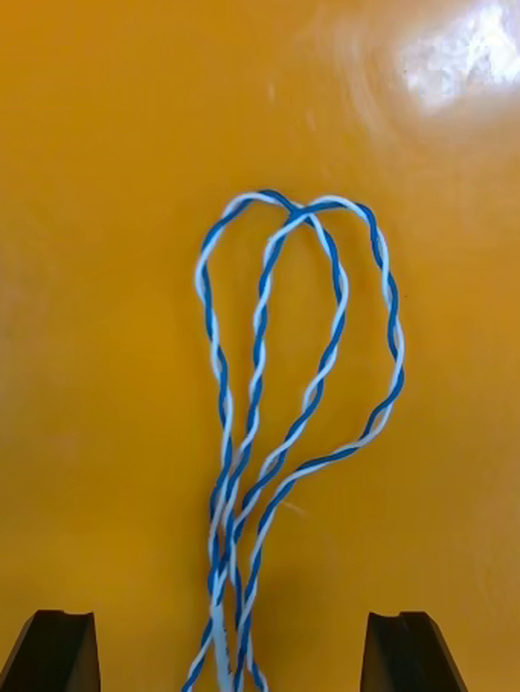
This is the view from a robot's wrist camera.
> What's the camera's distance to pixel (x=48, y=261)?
About 11.4 centimetres.
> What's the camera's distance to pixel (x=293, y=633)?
About 13.3 centimetres.
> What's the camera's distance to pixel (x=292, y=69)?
About 10.9 centimetres.
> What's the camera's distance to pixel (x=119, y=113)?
About 10.9 centimetres.
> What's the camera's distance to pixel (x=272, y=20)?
About 10.8 centimetres.
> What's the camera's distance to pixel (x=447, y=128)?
About 11.3 centimetres.
